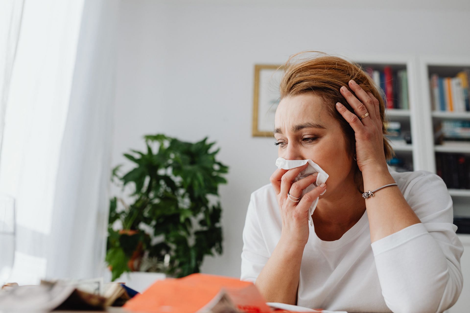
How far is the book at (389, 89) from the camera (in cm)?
255.7
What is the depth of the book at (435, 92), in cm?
249.6
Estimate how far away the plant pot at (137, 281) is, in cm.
207.4
